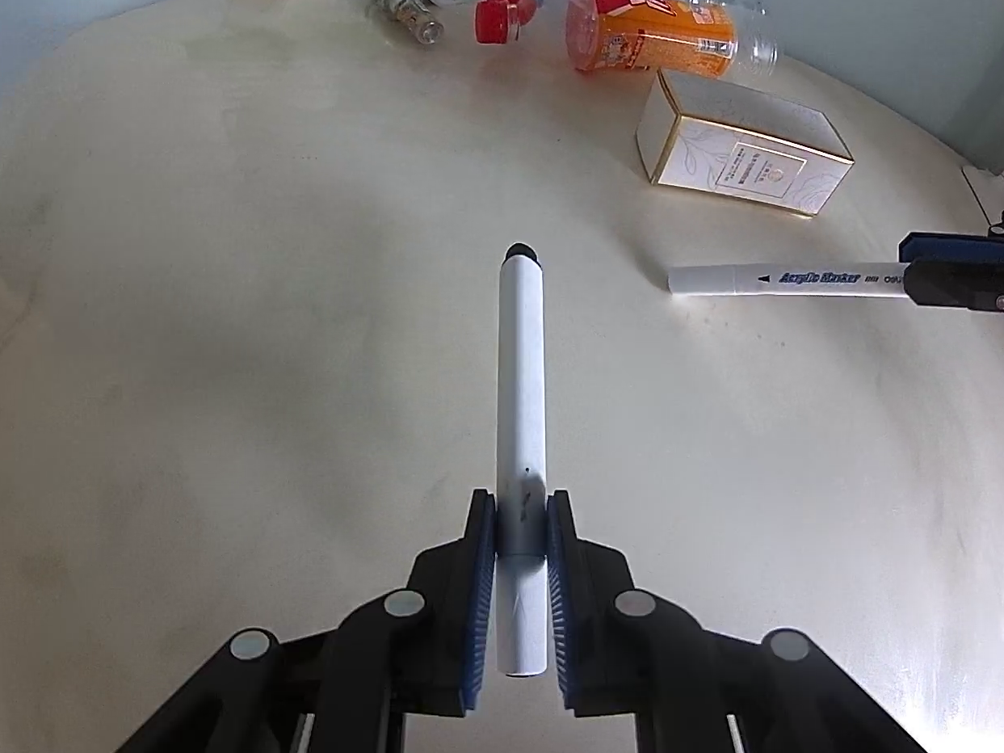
1. Is there a white marker in view? (Y/N)
Y
2. How far does the camera sit from the table seen at [196, 375]?
approx. 19.6 cm
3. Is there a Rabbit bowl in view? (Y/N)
N
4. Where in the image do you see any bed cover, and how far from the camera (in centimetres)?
not visible
